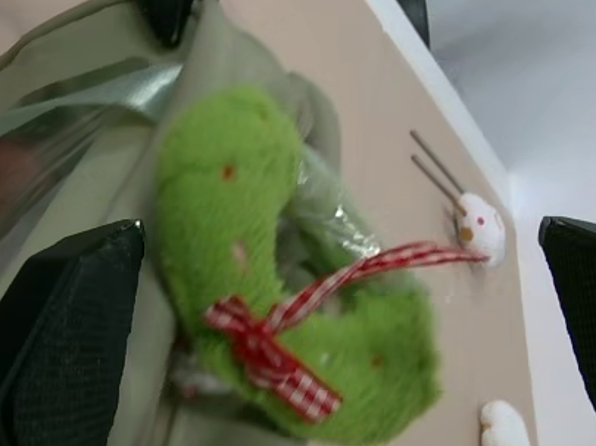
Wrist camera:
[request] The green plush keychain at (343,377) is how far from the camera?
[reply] 11.5 centimetres
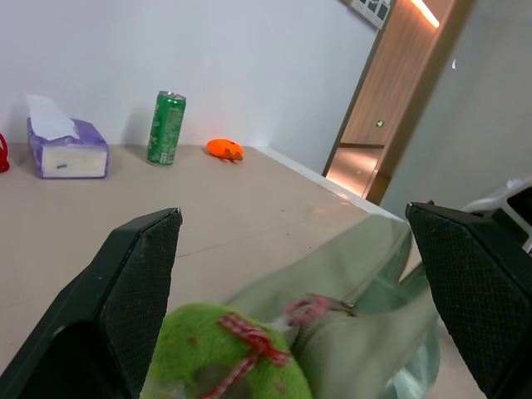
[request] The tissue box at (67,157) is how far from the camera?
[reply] 48.3 centimetres
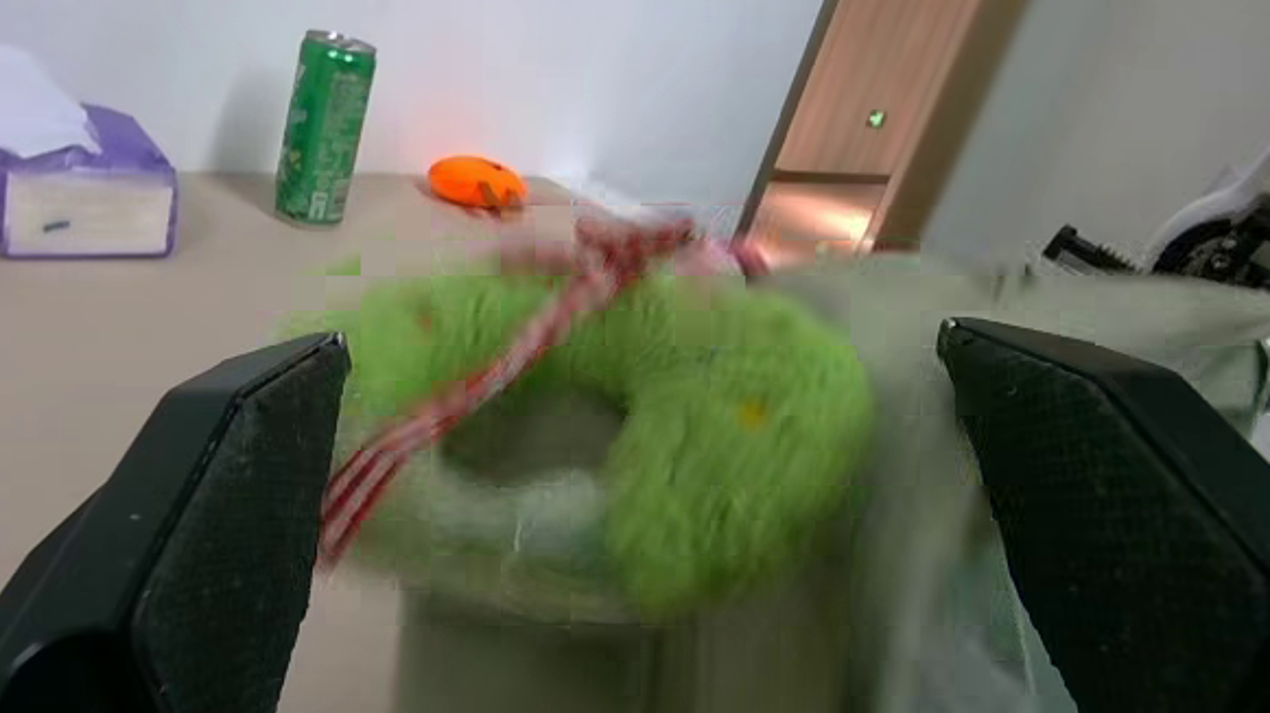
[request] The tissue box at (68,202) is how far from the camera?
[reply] 48.5 centimetres
